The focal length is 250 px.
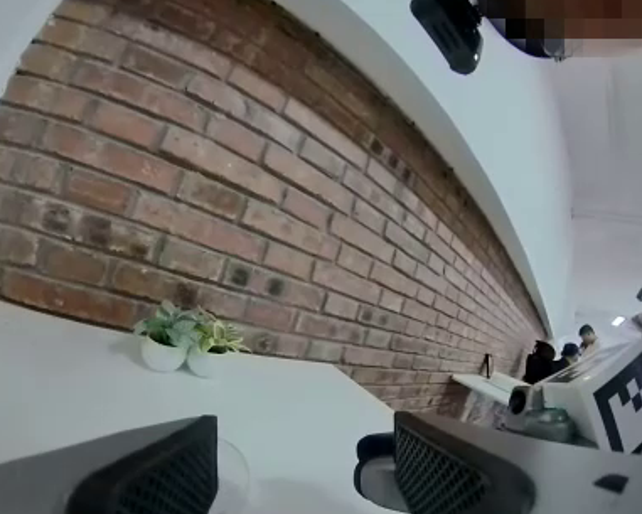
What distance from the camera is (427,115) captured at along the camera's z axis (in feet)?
1.93

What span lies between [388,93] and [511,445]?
27.47 inches

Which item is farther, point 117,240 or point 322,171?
point 322,171

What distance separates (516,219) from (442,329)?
55.6 cm

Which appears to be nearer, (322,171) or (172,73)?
(172,73)

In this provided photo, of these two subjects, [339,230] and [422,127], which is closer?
[339,230]

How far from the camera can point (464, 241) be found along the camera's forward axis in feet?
3.14

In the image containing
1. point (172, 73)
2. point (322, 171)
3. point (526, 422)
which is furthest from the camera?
point (322, 171)

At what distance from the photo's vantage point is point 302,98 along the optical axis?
1.647 ft

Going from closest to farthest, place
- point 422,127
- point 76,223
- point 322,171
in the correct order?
point 76,223
point 322,171
point 422,127

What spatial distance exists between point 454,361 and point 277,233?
3.489 ft

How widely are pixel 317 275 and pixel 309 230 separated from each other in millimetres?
103

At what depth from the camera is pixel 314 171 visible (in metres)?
0.54

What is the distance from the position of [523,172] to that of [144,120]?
129.9 centimetres

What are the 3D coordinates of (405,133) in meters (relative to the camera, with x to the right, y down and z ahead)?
(0.239, -0.354, 0.690)

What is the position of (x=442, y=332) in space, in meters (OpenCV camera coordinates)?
(0.493, 0.295, 0.943)

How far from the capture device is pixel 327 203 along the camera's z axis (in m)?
0.56

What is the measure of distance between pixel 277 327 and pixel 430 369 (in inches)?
29.93

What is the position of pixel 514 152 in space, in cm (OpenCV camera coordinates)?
(75.2, -42.7, 85.1)

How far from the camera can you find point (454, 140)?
636 millimetres

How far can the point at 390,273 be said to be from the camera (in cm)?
70.7

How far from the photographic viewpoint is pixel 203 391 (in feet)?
0.92

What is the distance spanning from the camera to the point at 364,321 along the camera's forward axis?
667mm
